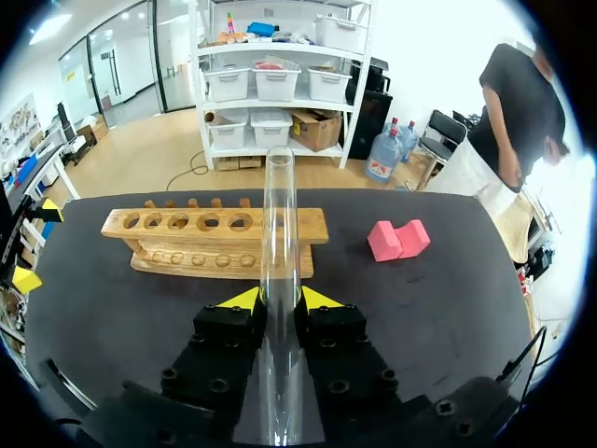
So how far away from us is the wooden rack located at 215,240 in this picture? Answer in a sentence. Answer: The wooden rack located at 215,240 lies at roughly 15.7 cm from the camera.
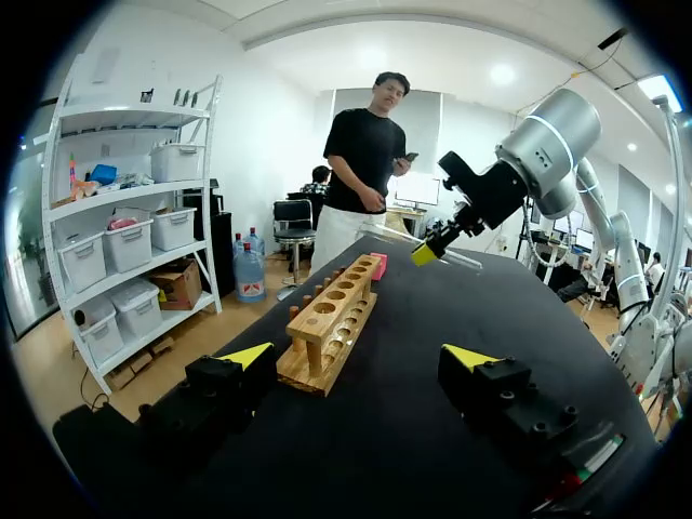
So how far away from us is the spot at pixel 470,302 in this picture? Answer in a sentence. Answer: The spot at pixel 470,302 lies at roughly 44.5 cm from the camera.
